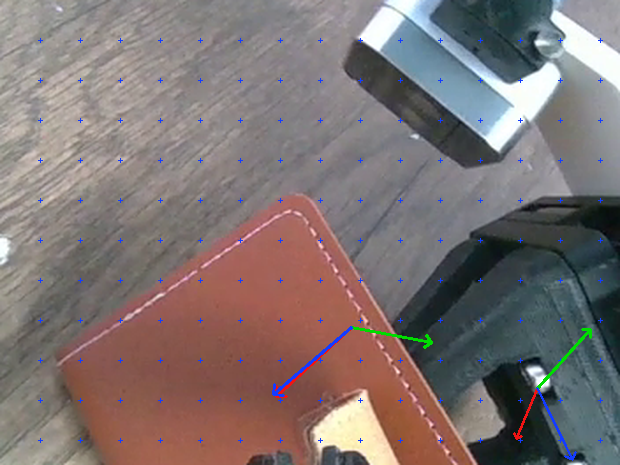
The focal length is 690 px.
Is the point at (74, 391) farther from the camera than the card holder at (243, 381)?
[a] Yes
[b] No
[a]
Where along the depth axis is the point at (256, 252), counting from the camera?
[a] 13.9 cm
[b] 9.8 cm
[a]
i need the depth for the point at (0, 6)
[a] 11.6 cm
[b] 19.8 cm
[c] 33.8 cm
[b]
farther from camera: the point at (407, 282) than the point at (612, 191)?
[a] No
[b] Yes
[b]
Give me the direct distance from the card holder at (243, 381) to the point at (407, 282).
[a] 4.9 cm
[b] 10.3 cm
[b]
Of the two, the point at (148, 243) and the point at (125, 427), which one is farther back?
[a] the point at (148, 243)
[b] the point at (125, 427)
[a]
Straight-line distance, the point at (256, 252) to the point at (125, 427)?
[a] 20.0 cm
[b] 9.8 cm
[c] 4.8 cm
[c]
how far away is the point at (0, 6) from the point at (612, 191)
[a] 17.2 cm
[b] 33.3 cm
[a]
